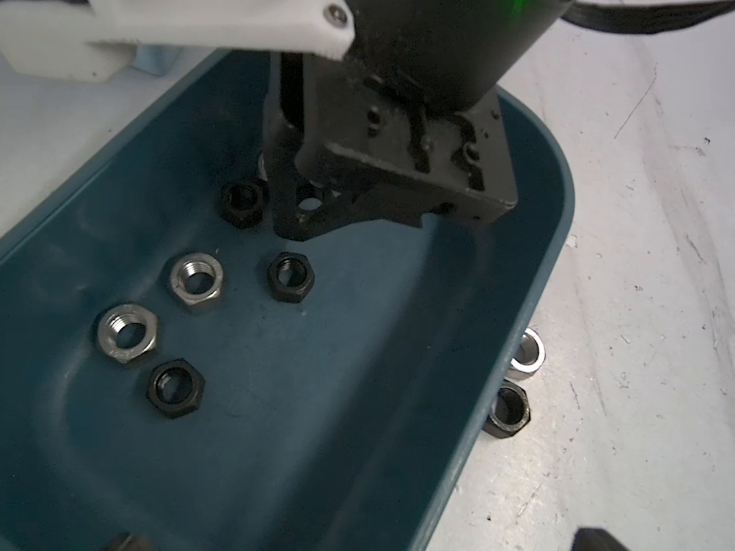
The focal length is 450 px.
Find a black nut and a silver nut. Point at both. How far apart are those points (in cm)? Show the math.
Black nut: pixel (176, 385), depth ≈ 19.3 cm
Silver nut: pixel (119, 338), depth ≈ 19.4 cm
Difference across the image ≈ 3.2 cm
Depth difference = 19.4 - 19.3 = 0.1 cm
Distance = √(difference across the image² + depth difference²) = √(3.2² + 0.1²) = 3.2 cm
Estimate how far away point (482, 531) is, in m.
0.201
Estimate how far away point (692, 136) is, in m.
0.324
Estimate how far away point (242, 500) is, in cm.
18.4
